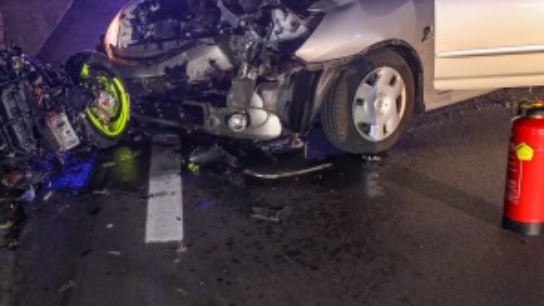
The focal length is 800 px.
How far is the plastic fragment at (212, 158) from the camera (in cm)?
590.6
